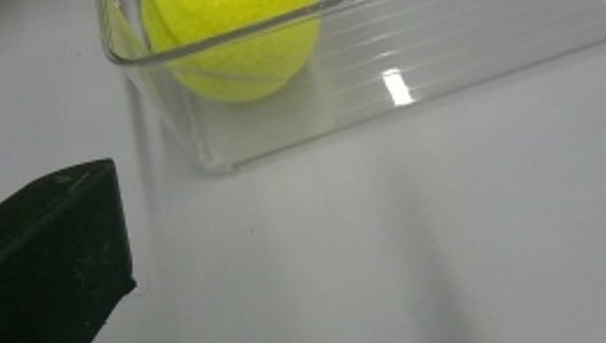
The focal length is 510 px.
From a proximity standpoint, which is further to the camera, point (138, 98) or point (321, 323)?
point (138, 98)

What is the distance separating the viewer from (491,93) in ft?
0.701

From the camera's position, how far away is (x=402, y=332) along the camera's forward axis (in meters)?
0.176

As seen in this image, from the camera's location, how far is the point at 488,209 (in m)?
0.191

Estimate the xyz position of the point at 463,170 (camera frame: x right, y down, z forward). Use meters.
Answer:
(0.065, 0.000, 0.200)

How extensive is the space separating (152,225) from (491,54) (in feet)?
0.540

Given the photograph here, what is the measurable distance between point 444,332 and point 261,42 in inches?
4.58

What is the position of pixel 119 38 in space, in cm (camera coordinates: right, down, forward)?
(-5.5, -4.1, 15.9)

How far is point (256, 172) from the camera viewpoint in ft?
0.702

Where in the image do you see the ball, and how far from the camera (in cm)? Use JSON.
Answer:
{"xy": [231, 5], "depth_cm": 17.2}

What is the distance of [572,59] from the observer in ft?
0.706

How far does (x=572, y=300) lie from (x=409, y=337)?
0.060 m

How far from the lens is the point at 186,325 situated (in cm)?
19.0

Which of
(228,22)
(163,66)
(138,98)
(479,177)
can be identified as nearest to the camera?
(163,66)

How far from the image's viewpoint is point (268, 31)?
0.148m

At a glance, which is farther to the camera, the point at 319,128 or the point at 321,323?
the point at 319,128

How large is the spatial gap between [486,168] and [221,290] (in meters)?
0.115

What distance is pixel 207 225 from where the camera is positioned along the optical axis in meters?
0.206
